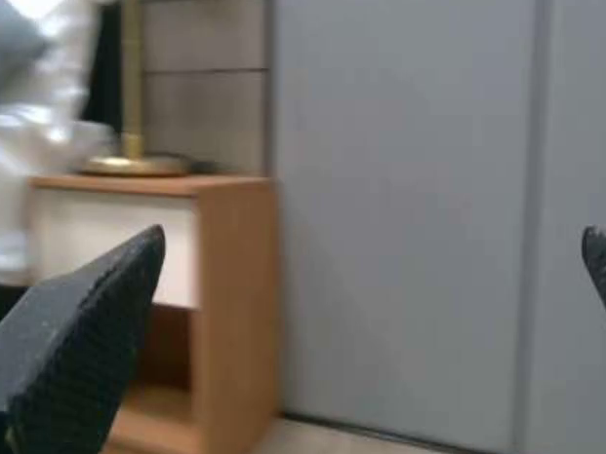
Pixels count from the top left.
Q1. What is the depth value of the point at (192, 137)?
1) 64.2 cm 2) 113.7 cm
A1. 2

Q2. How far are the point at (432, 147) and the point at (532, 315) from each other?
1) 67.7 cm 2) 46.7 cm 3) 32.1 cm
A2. 3

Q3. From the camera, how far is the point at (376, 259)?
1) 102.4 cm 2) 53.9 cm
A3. 1

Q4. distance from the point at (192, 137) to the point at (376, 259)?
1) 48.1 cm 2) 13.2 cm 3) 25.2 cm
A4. 1

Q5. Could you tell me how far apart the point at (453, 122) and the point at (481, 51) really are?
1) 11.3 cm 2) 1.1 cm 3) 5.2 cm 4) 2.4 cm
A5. 1

